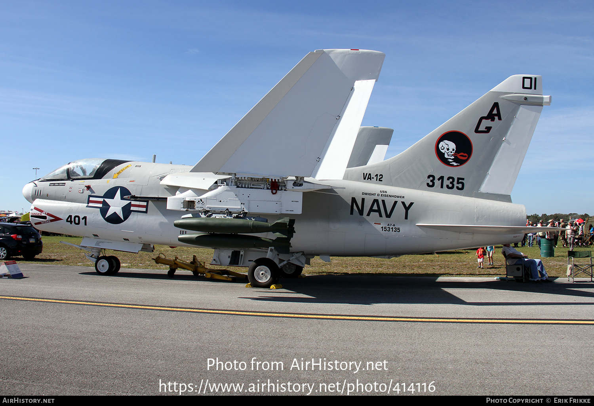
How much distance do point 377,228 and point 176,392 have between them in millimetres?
8020

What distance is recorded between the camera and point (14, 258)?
57.8 ft

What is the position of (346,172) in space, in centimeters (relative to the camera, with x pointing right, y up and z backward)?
(153, 95, -1159)

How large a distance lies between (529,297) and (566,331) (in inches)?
137

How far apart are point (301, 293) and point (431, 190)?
4967 millimetres

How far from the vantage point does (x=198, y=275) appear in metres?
12.6

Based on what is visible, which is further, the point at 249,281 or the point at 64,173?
the point at 64,173

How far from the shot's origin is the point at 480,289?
10797 millimetres

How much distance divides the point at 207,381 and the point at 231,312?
3.00 metres

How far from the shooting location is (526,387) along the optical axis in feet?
12.7

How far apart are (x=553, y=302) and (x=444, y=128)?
17.6 feet

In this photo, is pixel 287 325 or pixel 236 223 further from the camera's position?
pixel 236 223

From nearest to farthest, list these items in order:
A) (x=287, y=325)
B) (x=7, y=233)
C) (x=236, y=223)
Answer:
(x=287, y=325)
(x=236, y=223)
(x=7, y=233)

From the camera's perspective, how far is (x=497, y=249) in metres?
31.3

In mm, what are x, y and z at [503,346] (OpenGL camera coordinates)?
(2938, -2032, -5293)

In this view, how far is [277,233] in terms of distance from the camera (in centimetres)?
1030

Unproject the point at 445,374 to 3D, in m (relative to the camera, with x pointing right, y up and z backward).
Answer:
(1.68, -1.94, -4.21)

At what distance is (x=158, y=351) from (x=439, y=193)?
894 cm

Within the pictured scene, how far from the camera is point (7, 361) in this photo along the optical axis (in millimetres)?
4344

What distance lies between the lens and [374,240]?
1083cm

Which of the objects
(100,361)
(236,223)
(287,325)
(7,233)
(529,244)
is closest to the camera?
(100,361)

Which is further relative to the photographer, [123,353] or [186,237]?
[186,237]

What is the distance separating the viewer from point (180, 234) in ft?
37.9
